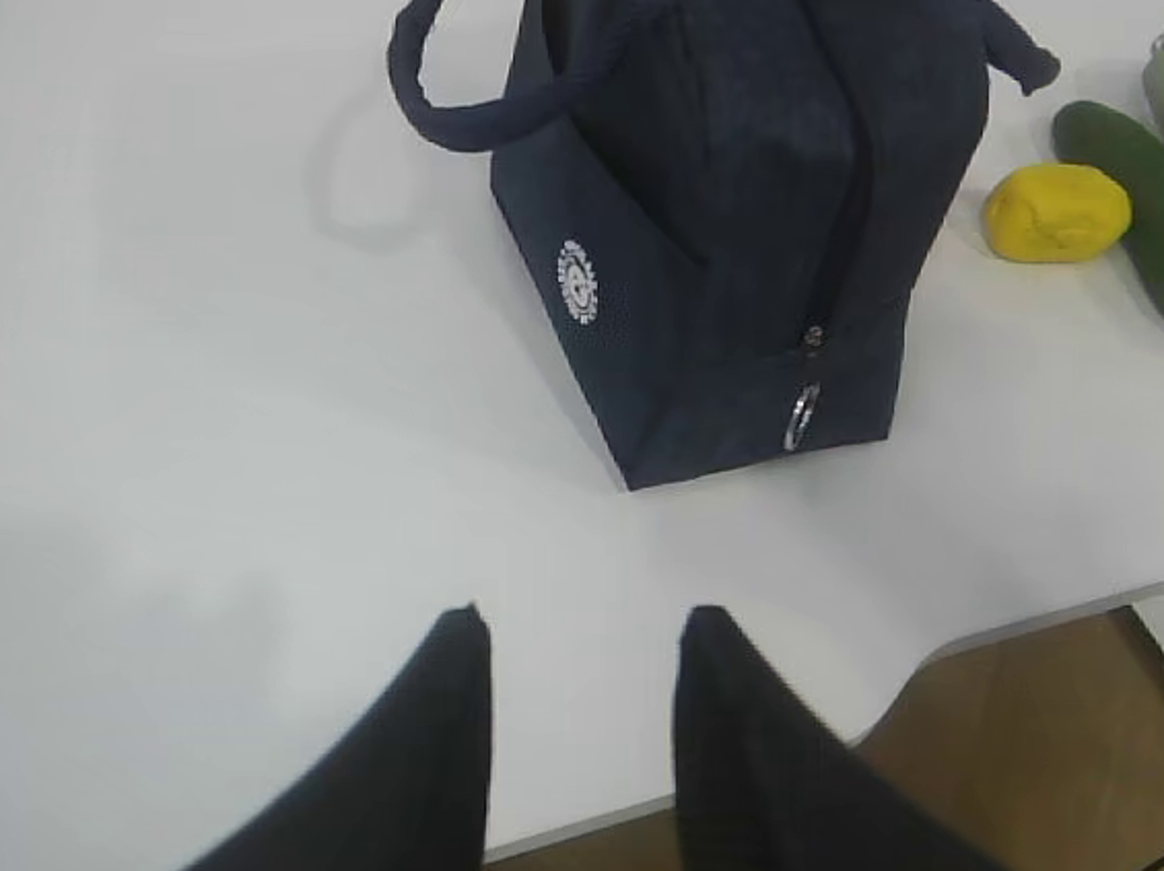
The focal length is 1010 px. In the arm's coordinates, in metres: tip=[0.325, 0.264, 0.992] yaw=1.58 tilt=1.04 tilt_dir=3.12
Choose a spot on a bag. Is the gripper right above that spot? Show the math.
Bag: at (736, 136)
Where the gripper would land: below the picture
Offset right in the picture ≈ 0.054 m
Offset up in the picture ≈ 0.221 m
Picture right, in the arm's axes = (cos(yaw), sin(yaw)) = (cos(1.58), sin(1.58)) = (-0.009, 1.000)
Picture up, in the arm's axes = (-sin(yaw), cos(yaw)) = (-1.000, -0.009)
Move = offset right * picture right + offset up * picture up = 0.054 * (-0.009, 1.000) + 0.221 * (-1.000, -0.009) = (-0.221, 0.052) m
Target = tip + move = (0.325, 0.264) + (-0.221, 0.052) = (0.104, 0.316) m
Distance to move = sqrt((-0.221)^2 + 0.052^2) = 0.227 m
Lined up (within 0.02 m)? 0.227 >= 0.02, so no
